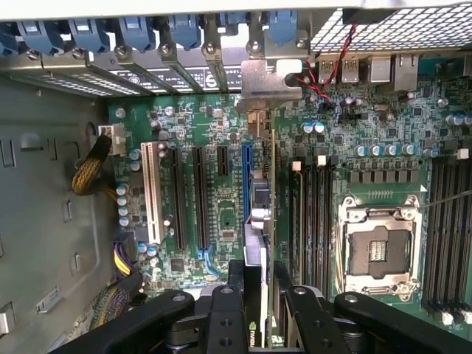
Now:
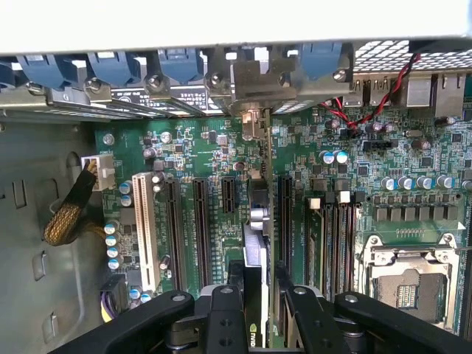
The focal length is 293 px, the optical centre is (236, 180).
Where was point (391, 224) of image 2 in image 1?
[363, 186]
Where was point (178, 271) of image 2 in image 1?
[180, 228]
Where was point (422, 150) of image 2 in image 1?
[388, 122]
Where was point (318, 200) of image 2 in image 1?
[299, 163]
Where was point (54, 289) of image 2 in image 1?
[77, 234]
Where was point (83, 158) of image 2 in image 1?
[100, 127]
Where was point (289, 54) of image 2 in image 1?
[263, 29]
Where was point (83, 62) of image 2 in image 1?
[113, 34]
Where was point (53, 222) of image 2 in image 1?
[79, 171]
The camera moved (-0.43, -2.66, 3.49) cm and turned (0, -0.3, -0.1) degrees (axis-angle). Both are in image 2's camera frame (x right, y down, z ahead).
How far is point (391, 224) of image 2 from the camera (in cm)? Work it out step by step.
Same point in image 1: (363, 186)
Lens distortion: small
Without the rotation = (363, 186) rotated by (0, 0.3, 0.1) degrees = (365, 186)
Shift in y = 186 - 224 = -38 px
Pixels from centre = 186 - 180 = 6 px
Depth = (focal length · move down - pixels from centre · move ahead) / shift = (293 · (-2.66) - 6 · 3.49) / (-38) = (-779.38 - 20.94) / (-38) = -800.32 / (-38) = 21.1 cm
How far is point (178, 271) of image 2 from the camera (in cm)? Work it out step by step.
Same point in image 1: (180, 228)
Lens distortion: small
Without the rotation = (180, 228) rotated by (0, 0.3, 0.1) degrees = (182, 228)
Shift in y = 228 - 271 = -43 px
Pixels from centre = 228 - 180 = 48 px
Depth = (focal length · move down - pixels from centre · move ahead) / shift = (293 · (-2.66) - 48 · 3.49) / (-43) = (-779.38 - 167.52) / (-43) = -946.9 / (-43) = 22.0 cm
